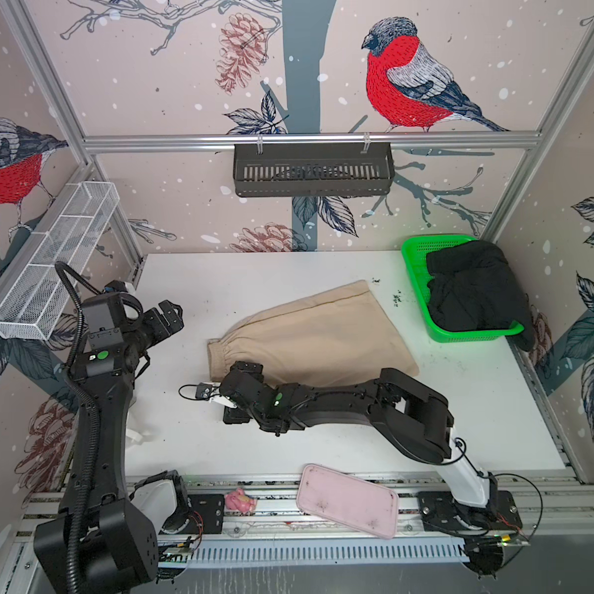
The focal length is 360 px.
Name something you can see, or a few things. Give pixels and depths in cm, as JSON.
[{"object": "black hanging wire basket", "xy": [275, 169], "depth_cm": 95.3}, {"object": "horizontal aluminium frame bar", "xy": [242, 142], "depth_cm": 92.7}]
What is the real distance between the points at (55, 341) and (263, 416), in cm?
55.7
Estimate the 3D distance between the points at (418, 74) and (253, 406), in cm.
83.8
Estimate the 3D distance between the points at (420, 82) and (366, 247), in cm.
52.7
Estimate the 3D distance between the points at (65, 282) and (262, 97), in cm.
63.2
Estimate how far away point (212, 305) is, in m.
1.108
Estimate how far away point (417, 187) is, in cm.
108.2
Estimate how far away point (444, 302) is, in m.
1.028
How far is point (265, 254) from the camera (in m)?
1.267
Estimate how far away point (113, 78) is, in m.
0.846
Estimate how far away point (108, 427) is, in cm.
45.7
